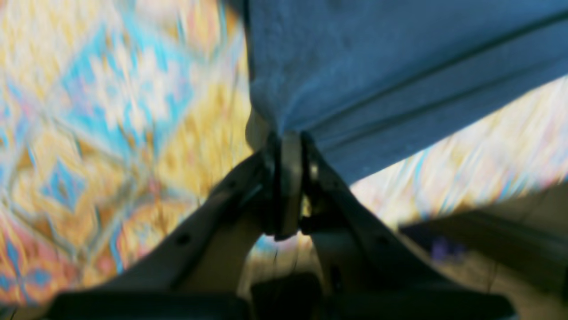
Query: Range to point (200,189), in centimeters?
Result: About 18.5 cm.
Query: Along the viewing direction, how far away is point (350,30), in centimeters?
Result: Close to 18.4 cm.
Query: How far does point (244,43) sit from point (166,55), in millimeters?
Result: Around 59 mm.
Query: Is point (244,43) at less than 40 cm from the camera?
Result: Yep
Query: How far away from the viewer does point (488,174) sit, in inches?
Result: The depth is 8.2 in.
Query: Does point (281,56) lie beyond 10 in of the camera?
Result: Nope
